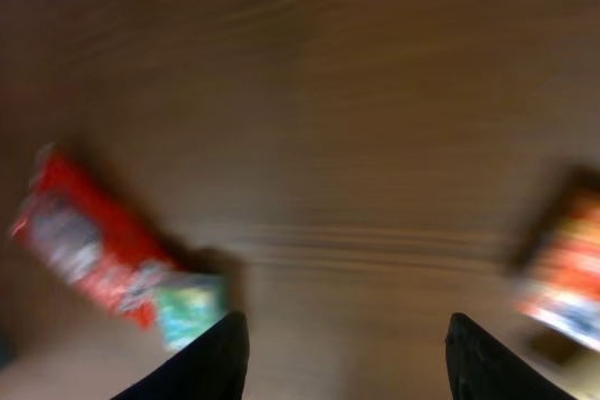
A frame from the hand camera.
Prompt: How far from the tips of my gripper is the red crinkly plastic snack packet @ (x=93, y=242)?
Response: The red crinkly plastic snack packet @ (x=93, y=242) is 316 mm away.

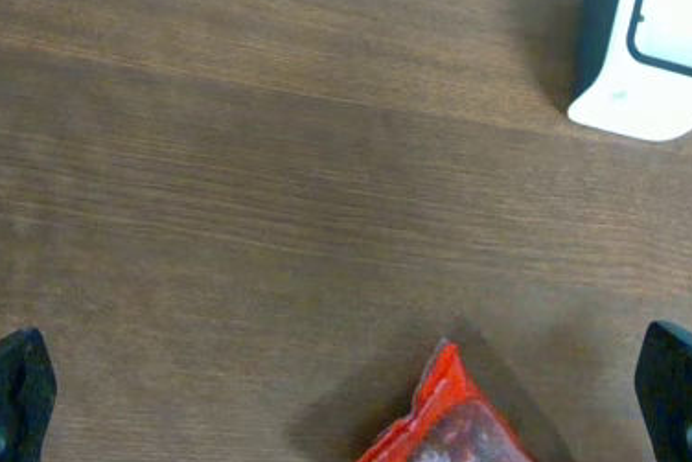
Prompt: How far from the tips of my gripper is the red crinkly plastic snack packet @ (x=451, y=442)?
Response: The red crinkly plastic snack packet @ (x=451, y=442) is 272 mm away.

